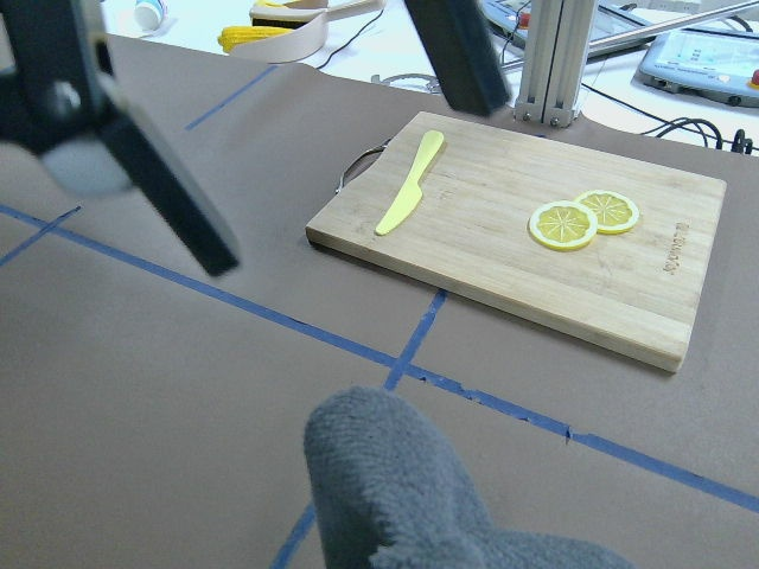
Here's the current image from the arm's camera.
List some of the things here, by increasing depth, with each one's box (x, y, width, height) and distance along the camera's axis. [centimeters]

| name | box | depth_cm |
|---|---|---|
| wooden cutting board | [306, 113, 420, 258] | 42.8 |
| lemon slice | [529, 200, 69, 51] | 48.2 |
| lemon slice | [575, 191, 64, 43] | 49.4 |
| yellow knife | [375, 130, 70, 106] | 53.0 |
| white blue electronic device | [638, 27, 121, 81] | 88.1 |
| yellow corn cob | [217, 26, 75, 27] | 103.7 |
| beige pan | [230, 0, 155, 63] | 105.3 |

